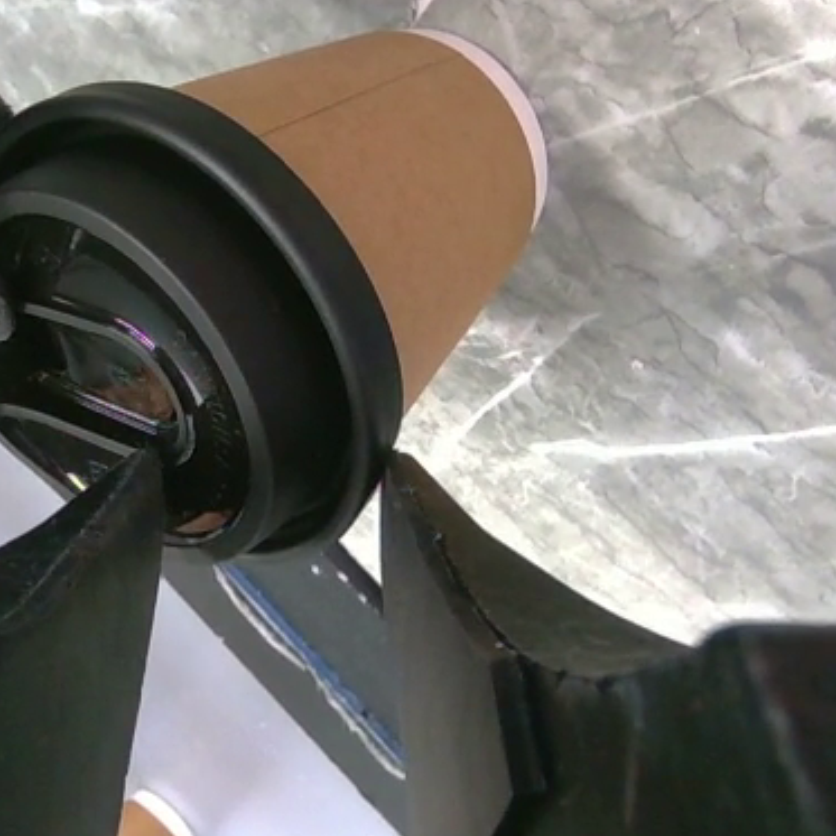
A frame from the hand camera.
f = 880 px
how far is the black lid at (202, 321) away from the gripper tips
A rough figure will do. 4 centimetres.
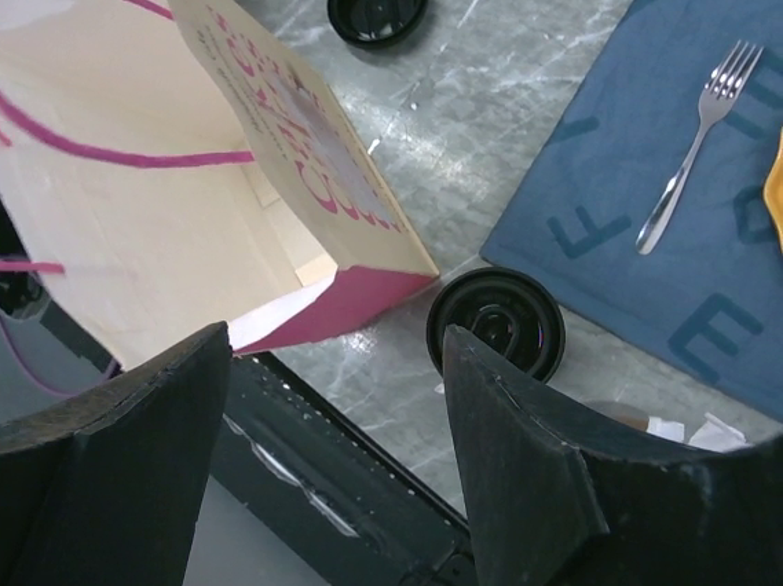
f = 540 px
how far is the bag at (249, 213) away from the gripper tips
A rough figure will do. 35 centimetres.
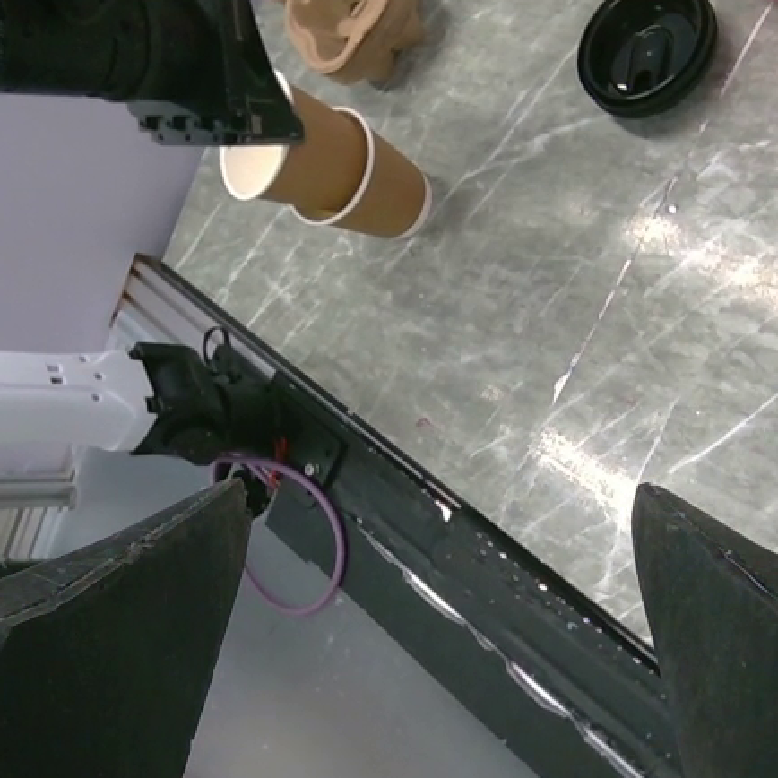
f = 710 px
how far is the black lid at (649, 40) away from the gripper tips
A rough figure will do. 44 centimetres.
